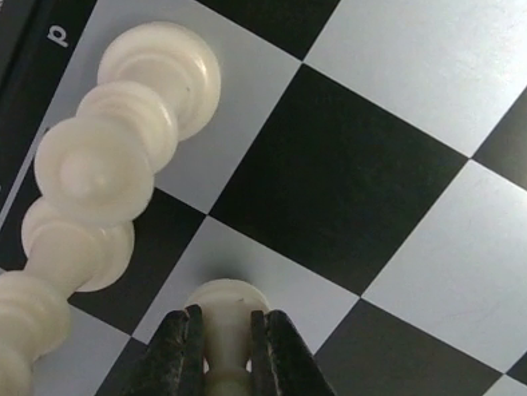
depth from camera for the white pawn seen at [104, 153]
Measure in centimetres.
5.7 cm from the camera.
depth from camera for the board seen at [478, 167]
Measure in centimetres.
9.4 cm from the camera.
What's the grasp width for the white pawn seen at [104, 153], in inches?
Maybe 0.5 in.
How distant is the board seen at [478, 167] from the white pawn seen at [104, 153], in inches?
Around 2.6 in.
